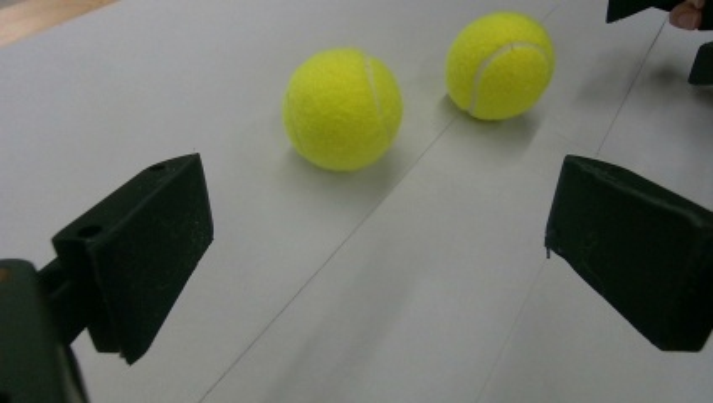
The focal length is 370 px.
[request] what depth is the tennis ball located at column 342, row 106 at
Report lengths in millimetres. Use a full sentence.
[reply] Looking through the camera, the tennis ball located at column 342, row 106 is about 175 millimetres away.
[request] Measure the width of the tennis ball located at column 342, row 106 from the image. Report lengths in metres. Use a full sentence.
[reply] To grasp the tennis ball located at column 342, row 106, the gripper must open about 0.062 metres.
